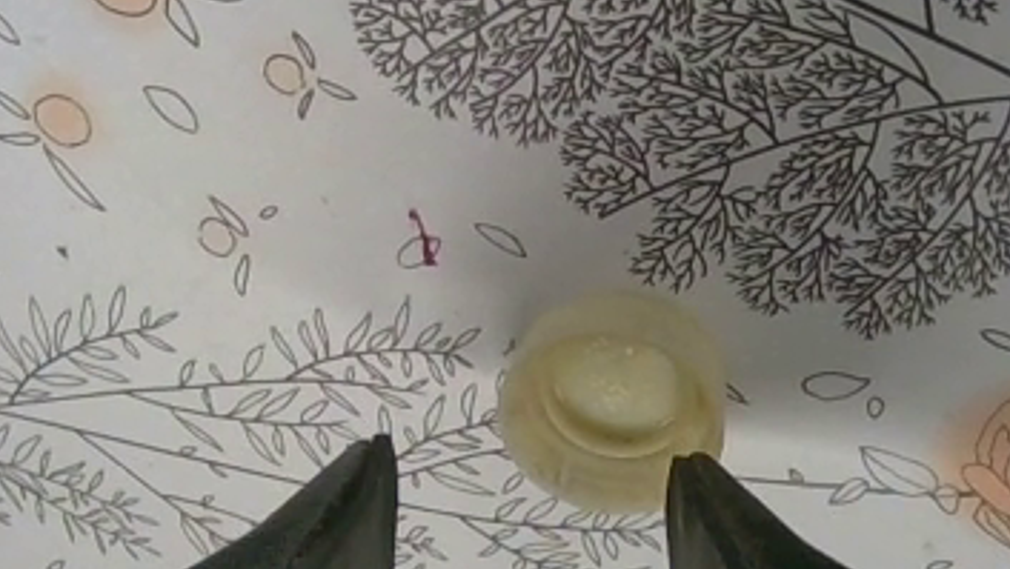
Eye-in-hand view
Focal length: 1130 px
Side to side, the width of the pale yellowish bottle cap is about 3.1 centimetres.
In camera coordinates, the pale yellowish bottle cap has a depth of 15.5 centimetres.
